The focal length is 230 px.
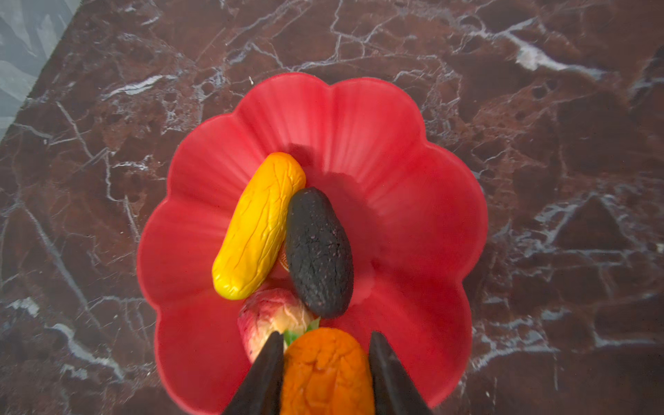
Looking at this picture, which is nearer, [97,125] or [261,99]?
[261,99]

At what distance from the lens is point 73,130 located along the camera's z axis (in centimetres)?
32.9

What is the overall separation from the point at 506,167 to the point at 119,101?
0.46 m

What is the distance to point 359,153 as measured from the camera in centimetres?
20.8

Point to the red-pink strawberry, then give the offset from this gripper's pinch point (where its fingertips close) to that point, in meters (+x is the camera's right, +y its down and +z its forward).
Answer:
(268, 315), offset (-0.036, 0.017, 0.063)

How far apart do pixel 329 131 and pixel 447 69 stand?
13.1cm

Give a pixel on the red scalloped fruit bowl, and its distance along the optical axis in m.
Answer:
(358, 125), 0.196 m

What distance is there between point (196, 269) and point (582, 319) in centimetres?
29.1

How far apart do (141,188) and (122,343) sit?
0.15 meters

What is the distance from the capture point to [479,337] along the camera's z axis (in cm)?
17.1

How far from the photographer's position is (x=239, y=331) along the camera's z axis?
0.17 m

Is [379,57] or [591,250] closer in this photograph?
[591,250]

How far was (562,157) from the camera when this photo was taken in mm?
186

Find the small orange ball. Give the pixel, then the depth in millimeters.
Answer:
(325, 370), 75 millimeters

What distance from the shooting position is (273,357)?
0.08 metres

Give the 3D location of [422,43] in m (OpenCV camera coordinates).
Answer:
(0.101, -0.157, 0.238)

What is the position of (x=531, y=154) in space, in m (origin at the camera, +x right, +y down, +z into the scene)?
(0.171, -0.042, 0.192)

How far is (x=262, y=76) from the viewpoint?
275mm

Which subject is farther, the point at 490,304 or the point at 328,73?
the point at 328,73

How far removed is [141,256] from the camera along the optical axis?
19.0 cm
